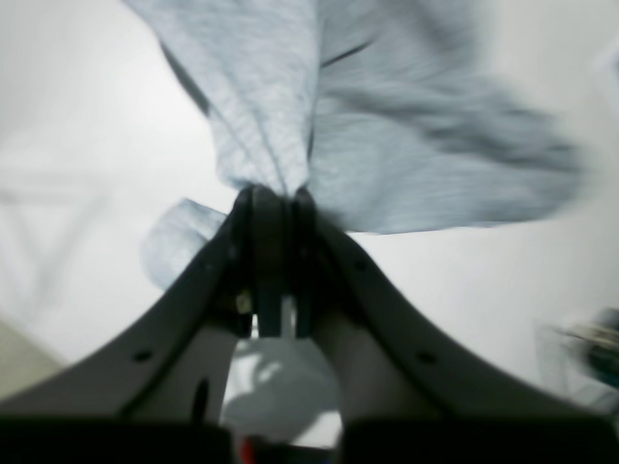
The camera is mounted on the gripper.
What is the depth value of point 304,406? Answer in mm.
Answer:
The depth is 413 millimetres.
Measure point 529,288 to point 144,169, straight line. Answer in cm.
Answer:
The distance is about 43.9 centimetres.
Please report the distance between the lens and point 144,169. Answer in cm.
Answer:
That's 31.9 centimetres.
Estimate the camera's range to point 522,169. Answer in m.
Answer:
Around 0.374 metres.
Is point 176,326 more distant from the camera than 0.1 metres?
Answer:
no
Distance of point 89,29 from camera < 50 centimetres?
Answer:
yes
